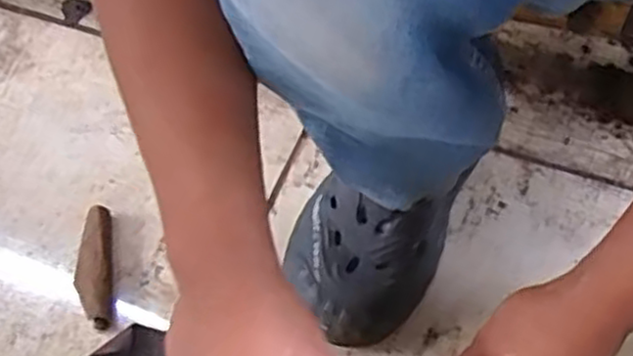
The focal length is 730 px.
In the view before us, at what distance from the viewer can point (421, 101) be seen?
1.085ft

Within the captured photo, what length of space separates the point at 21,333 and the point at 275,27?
1.401 ft

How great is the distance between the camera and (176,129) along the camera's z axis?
0.373m

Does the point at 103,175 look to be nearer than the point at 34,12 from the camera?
Yes

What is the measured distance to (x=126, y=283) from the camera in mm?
622

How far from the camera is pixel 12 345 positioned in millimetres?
603

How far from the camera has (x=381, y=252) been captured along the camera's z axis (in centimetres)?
55.5

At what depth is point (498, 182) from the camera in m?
0.648

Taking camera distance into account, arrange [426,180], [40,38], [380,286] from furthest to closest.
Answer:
[40,38] → [380,286] → [426,180]

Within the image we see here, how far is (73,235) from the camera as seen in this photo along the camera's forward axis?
2.138ft

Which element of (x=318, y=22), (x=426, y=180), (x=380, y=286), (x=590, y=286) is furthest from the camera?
(x=380, y=286)

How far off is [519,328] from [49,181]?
46.0 centimetres

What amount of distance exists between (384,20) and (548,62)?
482mm

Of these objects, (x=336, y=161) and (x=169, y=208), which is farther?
(x=336, y=161)

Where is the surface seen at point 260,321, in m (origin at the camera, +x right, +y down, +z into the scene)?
(-0.027, 0.070, 0.363)

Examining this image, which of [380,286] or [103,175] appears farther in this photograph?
[103,175]

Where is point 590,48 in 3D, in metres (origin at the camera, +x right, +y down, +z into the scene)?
(0.277, -0.132, 0.714)

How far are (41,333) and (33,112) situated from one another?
0.730ft

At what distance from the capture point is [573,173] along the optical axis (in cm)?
64.8

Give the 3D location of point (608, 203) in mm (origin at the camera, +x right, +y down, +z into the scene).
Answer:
(260, 23, 627)

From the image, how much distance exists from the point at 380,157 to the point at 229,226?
0.447 ft

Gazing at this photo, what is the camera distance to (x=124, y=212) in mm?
657

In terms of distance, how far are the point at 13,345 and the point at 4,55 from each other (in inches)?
12.08
